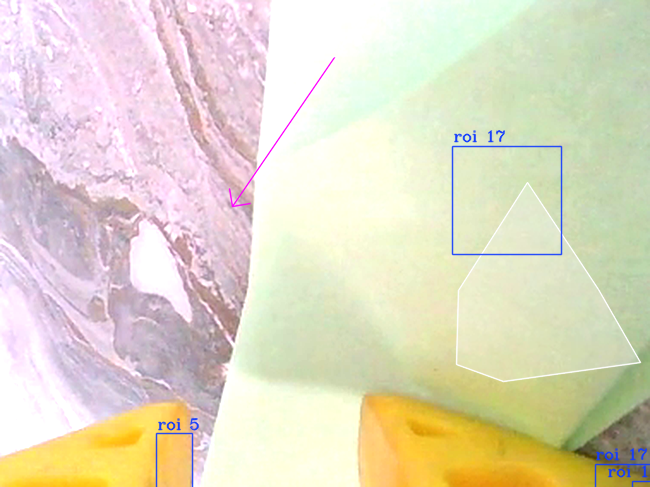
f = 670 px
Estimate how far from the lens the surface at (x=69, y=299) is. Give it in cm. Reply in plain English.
From where the picture was taken, the surface at (x=69, y=299) is about 16.7 cm away.
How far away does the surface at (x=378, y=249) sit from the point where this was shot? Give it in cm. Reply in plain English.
In this image, the depth of the surface at (x=378, y=249) is roughly 8.8 cm.
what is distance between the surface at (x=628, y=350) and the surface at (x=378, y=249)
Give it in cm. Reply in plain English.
The real-world distance between the surface at (x=628, y=350) and the surface at (x=378, y=249) is approximately 3.1 cm.
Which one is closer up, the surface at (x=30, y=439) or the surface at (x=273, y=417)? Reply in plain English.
Weighing the surface at (x=30, y=439) against the surface at (x=273, y=417) for camera distance, the nearer is the surface at (x=273, y=417).
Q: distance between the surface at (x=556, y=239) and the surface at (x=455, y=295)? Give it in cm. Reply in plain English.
In the real scene, the surface at (x=556, y=239) and the surface at (x=455, y=295) are separated by 1.5 cm, point to point.
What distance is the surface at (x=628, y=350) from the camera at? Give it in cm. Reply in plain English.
Looking through the camera, the surface at (x=628, y=350) is about 7.1 cm away.
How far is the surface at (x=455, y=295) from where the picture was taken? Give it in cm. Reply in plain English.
Looking through the camera, the surface at (x=455, y=295) is about 8.3 cm away.
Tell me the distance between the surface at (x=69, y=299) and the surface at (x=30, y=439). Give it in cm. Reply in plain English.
From the surface at (x=69, y=299) to the surface at (x=30, y=439) it is 8.3 cm.
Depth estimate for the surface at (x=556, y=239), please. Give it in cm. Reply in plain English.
The distance from the camera to the surface at (x=556, y=239) is 7.2 cm.
